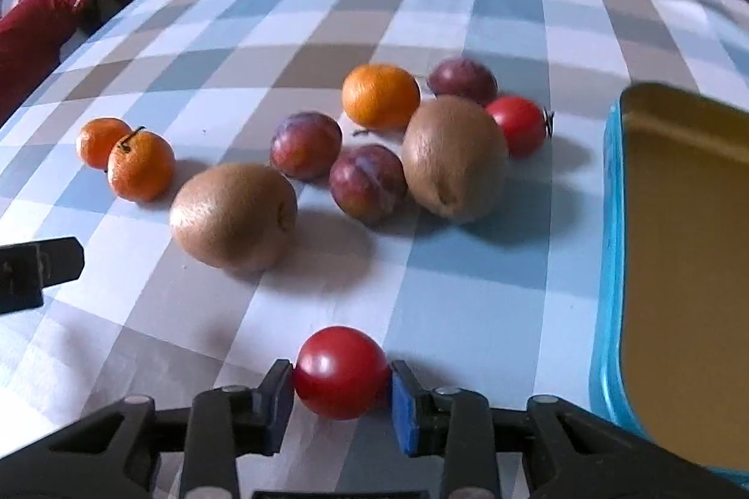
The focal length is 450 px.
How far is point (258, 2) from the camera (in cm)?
41.5
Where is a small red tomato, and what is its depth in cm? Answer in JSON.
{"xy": [526, 125], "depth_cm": 20.7}
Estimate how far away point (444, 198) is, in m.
0.18
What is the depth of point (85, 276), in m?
0.23
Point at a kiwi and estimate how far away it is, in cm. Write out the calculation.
Position in the image: (232, 217)
Edge pixels: (218, 267), (249, 163)
Size in the image = √((249 − 218)² + (267 − 163)²) = 109 px
Actual size ≈ 4.8 cm
Depth = focal length × actual size ÷ size in the image = 450 × 4.8 ÷ 109 = 19.8 cm
